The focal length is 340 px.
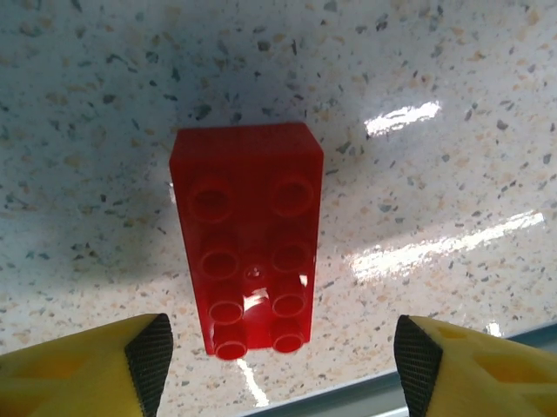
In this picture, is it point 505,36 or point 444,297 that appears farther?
point 444,297

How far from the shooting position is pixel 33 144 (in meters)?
0.079

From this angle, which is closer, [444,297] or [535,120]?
[535,120]

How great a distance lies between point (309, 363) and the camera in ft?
0.465

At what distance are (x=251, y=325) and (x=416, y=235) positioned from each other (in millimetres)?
60

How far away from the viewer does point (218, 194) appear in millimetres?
71

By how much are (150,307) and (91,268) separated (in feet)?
0.076

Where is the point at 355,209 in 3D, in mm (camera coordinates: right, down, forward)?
(23, 1, 102)

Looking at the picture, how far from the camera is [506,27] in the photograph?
0.079 meters

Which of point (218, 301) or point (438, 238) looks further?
point (438, 238)

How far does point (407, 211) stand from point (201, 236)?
6.5 centimetres

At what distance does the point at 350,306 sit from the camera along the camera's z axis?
0.126 meters

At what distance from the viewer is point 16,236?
0.297ft

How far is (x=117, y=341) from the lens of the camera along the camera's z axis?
0.072 m

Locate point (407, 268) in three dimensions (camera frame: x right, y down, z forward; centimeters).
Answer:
(4.6, 2.2, 11.9)

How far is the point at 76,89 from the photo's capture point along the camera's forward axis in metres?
0.074

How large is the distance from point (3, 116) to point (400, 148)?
0.097 meters

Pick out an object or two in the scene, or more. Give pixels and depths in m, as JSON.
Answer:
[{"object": "red brick", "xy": [248, 234], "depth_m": 0.078}]
